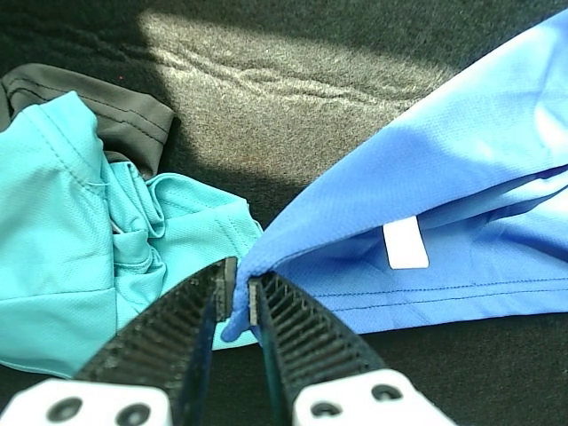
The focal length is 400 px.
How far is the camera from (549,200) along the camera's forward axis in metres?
0.20

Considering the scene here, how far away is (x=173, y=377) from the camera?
82mm

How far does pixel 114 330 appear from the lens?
209 mm

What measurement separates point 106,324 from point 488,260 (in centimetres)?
19.9

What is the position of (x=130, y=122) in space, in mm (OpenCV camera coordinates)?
(-71, -42, 200)

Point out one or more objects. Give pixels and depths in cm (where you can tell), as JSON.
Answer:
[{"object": "teal shirt", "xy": [62, 222], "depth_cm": 18.9}, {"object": "blue shirt", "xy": [461, 169]}]

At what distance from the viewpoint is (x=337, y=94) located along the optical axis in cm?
21.1

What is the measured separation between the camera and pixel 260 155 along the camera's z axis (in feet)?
0.72

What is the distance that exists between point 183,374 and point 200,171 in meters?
0.15

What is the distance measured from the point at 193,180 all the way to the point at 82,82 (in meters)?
0.07

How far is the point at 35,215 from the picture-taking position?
0.613 feet

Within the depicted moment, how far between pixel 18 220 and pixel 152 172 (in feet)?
0.21

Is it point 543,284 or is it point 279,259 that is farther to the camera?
point 543,284

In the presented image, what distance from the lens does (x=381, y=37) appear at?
0.20 metres

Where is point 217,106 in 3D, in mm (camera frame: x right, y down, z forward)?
(-30, -54, 214)

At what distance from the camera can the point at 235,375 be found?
254 mm

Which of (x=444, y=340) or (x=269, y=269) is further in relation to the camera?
(x=444, y=340)
